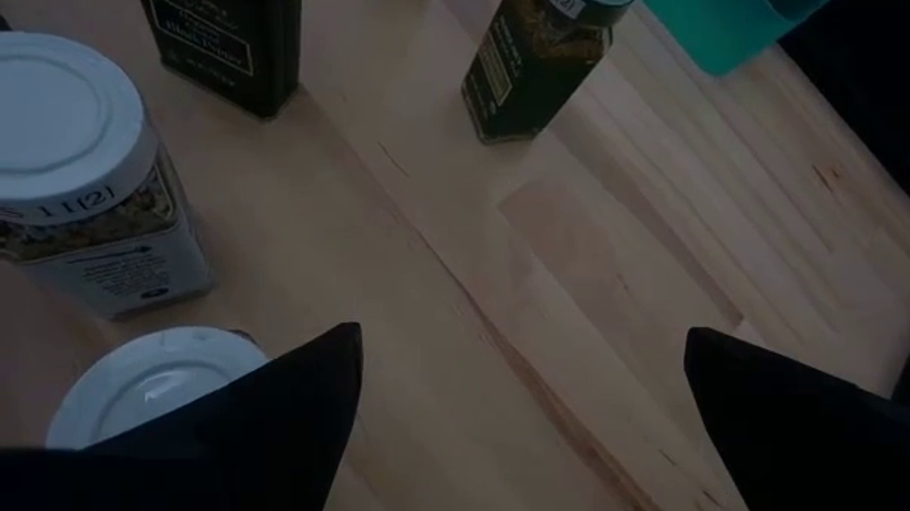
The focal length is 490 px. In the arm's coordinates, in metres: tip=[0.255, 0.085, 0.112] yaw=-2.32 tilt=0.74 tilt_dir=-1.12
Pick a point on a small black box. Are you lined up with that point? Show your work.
Small black box: at (227, 29)
Going straight down, the gripper lands at: (420, 382)
Error right in the picture ≈ -0.094 m
Error up in the picture ≈ 0.131 m
Picture right, in the arm's axes = (cos(yaw), sin(yaw)) = (cos(-2.32), sin(-2.32)) = (-0.681, -0.732)
Picture up, in the arm's axes = (-sin(yaw), cos(yaw)) = (0.732, -0.681)
Move = error right × picture right + error up × picture up = -0.094 × (-0.681, -0.732) + 0.131 × (0.732, -0.681) = (0.160, -0.020) m
Target = tip + move = (0.255, 0.085) + (0.160, -0.020) = (0.415, 0.065) m
Length of the move = √(0.160² + (-0.020)²) = 0.161 m
Lined up (within 0.02 m)? 0.161 ≥ 0.02, so no
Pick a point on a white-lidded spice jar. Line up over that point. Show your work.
White-lidded spice jar: at (95, 225)
Going straight down, the gripper lands at: (420, 382)
Error right in the picture ≈ -0.103 m
Error up in the picture ≈ 0.030 m
Picture right, in the arm's axes = (cos(yaw), sin(yaw)) = (cos(-2.32), sin(-2.32)) = (-0.681, -0.732)
Picture up, in the arm's axes = (-sin(yaw), cos(yaw)) = (0.732, -0.681)
Move = error right × picture right + error up × picture up = -0.103 × (-0.681, -0.732) + 0.030 × (0.732, -0.681) = (0.092, 0.055) m
Target = tip + move = (0.255, 0.085) + (0.092, 0.055) = (0.347, 0.140) m
Length of the move = √(0.092² + 0.055²) = 0.107 m
Lined up to begin with (within 0.02 m)? 0.107 ≥ 0.02, so no
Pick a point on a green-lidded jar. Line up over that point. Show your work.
Green-lidded jar: at (545, 44)
Going straight down, the gripper lands at: (420, 382)
Error right in the picture ≈ 0.035 m
Error up in the picture ≈ 0.140 m
Picture right, in the arm's axes = (cos(yaw), sin(yaw)) = (cos(-2.32), sin(-2.32)) = (-0.681, -0.732)
Picture up, in the arm's axes = (-sin(yaw), cos(yaw)) = (0.732, -0.681)
Move = error right × picture right + error up × picture up = 0.035 × (-0.681, -0.732) + 0.140 × (0.732, -0.681) = (0.079, -0.121) m
Target = tip + move = (0.255, 0.085) + (0.079, -0.121) = (0.334, -0.036) m
Length of the move = √(0.079² + (-0.121)²) = 0.145 m
Lined up to begin with (within 0.02 m)? 0.145 ≥ 0.02, so no
